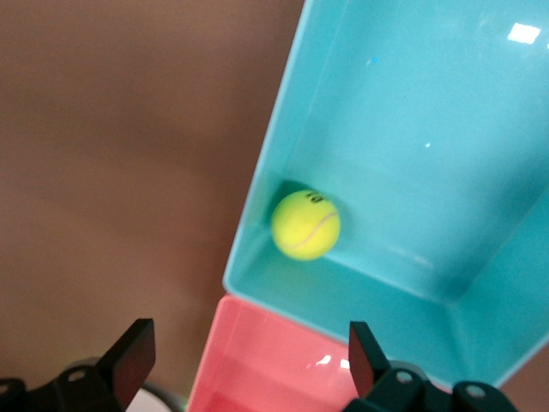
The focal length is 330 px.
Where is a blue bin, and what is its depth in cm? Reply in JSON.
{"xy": [410, 115], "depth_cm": 28.8}
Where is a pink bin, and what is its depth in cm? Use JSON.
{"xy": [266, 364], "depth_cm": 47.1}
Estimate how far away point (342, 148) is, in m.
0.316
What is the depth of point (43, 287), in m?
0.534
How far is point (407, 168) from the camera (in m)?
0.308
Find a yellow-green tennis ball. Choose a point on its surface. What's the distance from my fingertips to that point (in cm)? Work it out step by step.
Where the fingertips would meet: at (254, 328), depth ≈ 16.4 cm
Yellow-green tennis ball: at (305, 223), depth ≈ 29.5 cm
Ahead = object depth − fingertip depth = 29.5 − 16.4 = 13.1 cm
Right of the fingertips ≈ 3.7 cm
Down from the fingertips ≈ -4.5 cm
Straight-line distance = √(ahead² + right² + down²) = √(13.1² + 3.7² + (-4.5)²) = 14.3 cm
